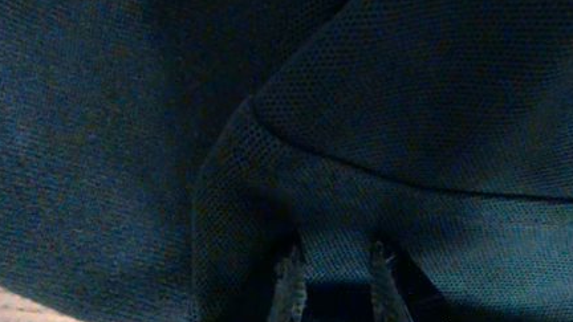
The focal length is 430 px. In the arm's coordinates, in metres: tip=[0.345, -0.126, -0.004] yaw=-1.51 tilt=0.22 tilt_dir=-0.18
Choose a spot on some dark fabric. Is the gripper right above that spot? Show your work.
Dark fabric: pixel (338, 56)
Spot straight below the gripper: (332, 252)
Gap right in the image ≈ 0.001 m
Gap up in the image ≈ 0.045 m
Image right, in the arm's axes = (cos(yaw), sin(yaw)) = (cos(-1.51), sin(-1.51)) = (0.061, -0.998)
Image up, in the arm's axes = (-sin(yaw), cos(yaw)) = (0.998, 0.061)
Move = gap right × image right + gap up × image up = 0.001 × (0.061, -0.998) + 0.045 × (0.998, 0.061) = (0.045, 0.002) m
New position = tip + move = (0.345, -0.126) + (0.045, 0.002) = (0.390, -0.124) m
Distance to move = √(0.045² + 0.002²) = 0.045 m
Lined up (within 0.02 m)? 0.045 ≥ 0.02, so no
